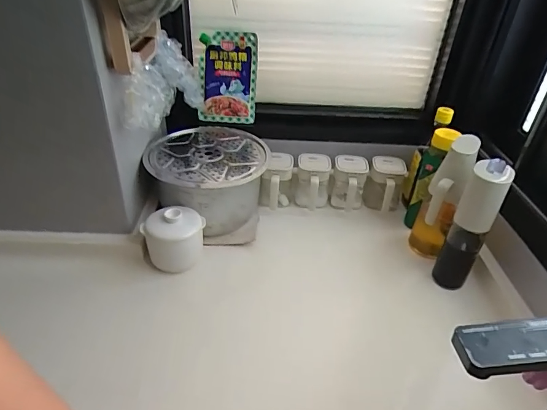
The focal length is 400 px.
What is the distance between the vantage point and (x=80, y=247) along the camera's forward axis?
29.00 inches

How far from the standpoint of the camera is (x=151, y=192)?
0.80 m

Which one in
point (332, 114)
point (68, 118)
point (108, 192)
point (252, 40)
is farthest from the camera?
point (332, 114)

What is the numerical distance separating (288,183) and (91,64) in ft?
1.60

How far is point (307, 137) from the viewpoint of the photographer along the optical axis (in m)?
0.94

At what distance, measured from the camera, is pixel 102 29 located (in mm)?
565

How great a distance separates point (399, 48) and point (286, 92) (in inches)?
10.70

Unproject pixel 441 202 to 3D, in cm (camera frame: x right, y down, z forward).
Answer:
(30.7, -0.4, 72.3)

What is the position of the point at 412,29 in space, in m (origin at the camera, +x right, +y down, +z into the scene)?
(0.313, -0.395, 0.887)

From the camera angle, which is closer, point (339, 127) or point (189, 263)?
point (189, 263)

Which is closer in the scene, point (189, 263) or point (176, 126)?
point (189, 263)

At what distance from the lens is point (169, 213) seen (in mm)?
704

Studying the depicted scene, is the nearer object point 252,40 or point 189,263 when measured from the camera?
point 189,263

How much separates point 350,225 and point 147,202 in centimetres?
44.8

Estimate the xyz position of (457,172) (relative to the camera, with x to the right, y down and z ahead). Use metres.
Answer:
(0.326, -0.058, 0.702)

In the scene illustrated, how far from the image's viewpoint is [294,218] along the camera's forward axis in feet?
2.94

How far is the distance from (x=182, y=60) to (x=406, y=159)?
1.786 ft

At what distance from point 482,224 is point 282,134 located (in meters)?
0.47

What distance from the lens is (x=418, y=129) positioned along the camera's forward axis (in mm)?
944

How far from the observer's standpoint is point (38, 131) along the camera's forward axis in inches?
26.86

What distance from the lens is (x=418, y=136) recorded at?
0.93 m

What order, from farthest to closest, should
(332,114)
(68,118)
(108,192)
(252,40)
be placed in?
(332,114) > (252,40) > (108,192) > (68,118)

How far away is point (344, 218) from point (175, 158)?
40.0 centimetres
